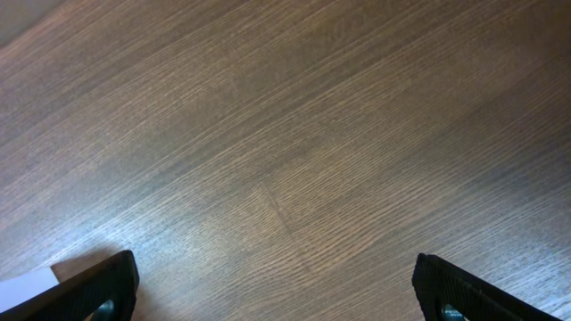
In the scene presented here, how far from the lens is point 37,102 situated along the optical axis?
312 millimetres

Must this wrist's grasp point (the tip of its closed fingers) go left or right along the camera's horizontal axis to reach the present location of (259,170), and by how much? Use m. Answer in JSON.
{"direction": "left", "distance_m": 0.022}

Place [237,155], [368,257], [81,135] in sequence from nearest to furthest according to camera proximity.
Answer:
[368,257] → [237,155] → [81,135]

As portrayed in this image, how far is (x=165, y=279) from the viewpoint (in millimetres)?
278

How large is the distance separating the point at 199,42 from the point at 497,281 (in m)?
0.355

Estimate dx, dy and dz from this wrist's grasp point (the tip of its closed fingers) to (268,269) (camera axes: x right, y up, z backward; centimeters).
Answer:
(-1.4, -6.7, -17.3)

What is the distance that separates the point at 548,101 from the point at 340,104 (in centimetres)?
18.2

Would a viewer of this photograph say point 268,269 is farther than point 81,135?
No

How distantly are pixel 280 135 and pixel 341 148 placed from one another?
0.059 meters

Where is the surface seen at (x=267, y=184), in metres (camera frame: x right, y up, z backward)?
(-0.015, -0.023, -0.276)

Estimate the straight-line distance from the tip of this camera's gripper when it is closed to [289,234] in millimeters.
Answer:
178

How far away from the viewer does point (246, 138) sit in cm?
28.2

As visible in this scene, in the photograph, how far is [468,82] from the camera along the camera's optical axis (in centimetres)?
26.4

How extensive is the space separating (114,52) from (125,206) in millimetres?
165

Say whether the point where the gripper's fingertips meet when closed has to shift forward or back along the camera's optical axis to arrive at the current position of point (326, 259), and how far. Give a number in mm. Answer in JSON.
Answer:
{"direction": "forward", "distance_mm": 168}

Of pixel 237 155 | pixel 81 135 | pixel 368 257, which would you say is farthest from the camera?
pixel 81 135

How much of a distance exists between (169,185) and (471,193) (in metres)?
0.281

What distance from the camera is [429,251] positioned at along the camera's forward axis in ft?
0.832

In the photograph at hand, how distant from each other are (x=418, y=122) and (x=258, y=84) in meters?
0.156

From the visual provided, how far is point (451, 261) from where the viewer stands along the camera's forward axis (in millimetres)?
251

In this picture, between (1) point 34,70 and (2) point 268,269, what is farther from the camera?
(1) point 34,70

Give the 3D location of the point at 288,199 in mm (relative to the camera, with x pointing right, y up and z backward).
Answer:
(5, -37, -272)

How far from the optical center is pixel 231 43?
0.962 feet

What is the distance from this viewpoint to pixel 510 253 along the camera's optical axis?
0.808 ft

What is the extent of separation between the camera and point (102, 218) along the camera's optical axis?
0.954ft

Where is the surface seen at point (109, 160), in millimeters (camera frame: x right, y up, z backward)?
(-179, -2, -296)
